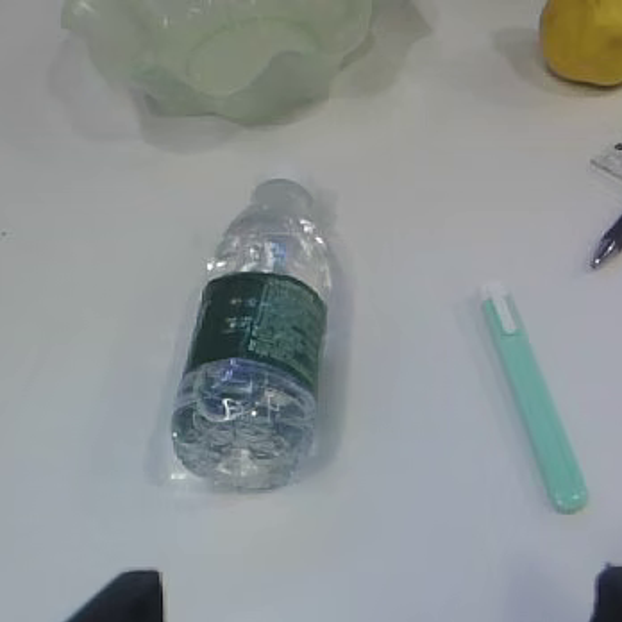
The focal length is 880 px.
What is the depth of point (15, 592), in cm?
38.0
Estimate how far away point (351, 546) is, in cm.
37.2
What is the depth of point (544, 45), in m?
0.526
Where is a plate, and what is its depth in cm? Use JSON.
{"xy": [218, 43], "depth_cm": 60.6}
